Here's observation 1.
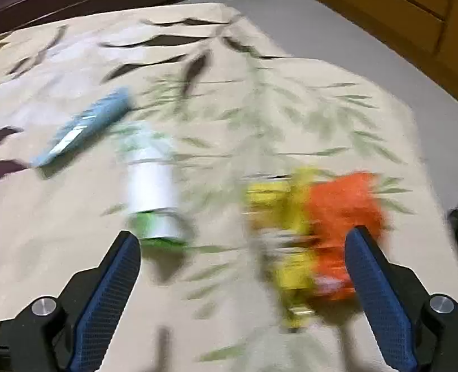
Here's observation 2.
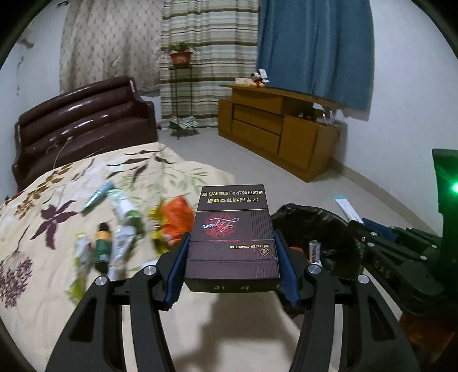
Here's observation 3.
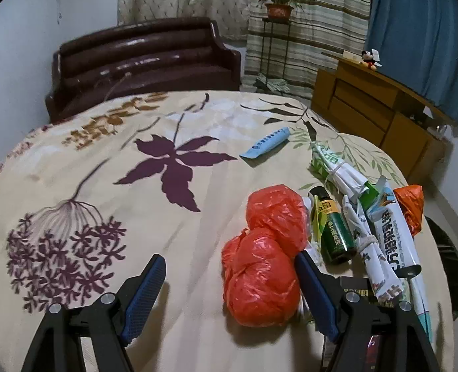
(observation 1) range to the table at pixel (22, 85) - 11 inches.
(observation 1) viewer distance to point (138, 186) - 7 inches.
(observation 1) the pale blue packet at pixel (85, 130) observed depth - 9 inches.
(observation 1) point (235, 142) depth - 9 inches.
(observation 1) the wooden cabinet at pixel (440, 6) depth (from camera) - 43 inches.
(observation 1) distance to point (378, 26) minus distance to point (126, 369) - 54 inches.
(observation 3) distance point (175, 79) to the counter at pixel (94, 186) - 69 inches.
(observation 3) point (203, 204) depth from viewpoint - 7 inches.
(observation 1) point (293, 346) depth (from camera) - 5 inches.
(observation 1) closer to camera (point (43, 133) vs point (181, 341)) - Point (181, 341).
